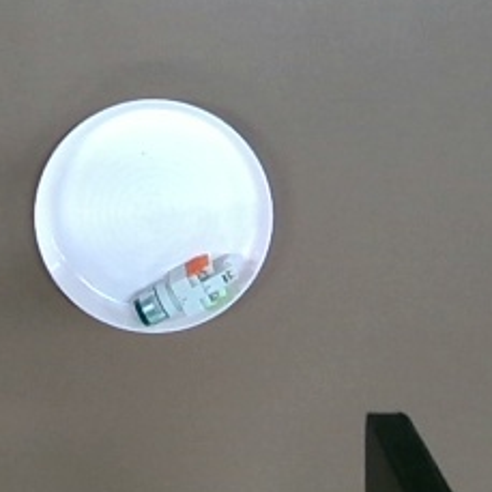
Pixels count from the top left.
is the pink plate thinner than 9 centimetres across
No.
i need the depth for the pink plate
Write numbers in words.
Sixty-six centimetres.
